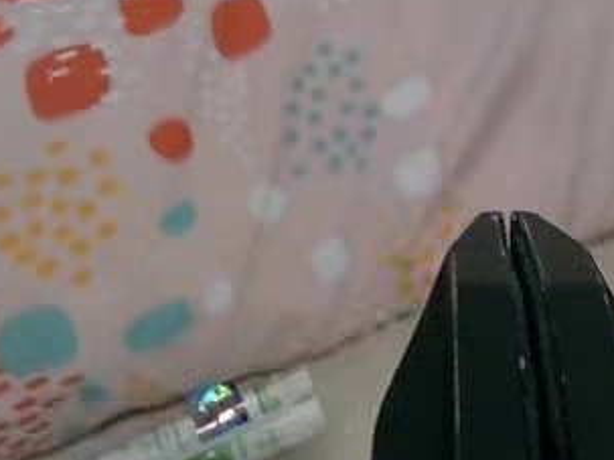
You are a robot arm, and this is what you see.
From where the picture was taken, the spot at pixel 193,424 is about 41 cm away.
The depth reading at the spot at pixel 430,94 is 40 cm.
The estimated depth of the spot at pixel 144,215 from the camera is 37 cm.
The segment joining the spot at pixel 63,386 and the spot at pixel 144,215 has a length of 8 cm.
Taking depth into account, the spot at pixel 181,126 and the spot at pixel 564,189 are 19 cm apart.
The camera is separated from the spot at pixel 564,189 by 41 cm.
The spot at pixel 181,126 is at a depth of 38 cm.
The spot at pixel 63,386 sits 37 cm from the camera.
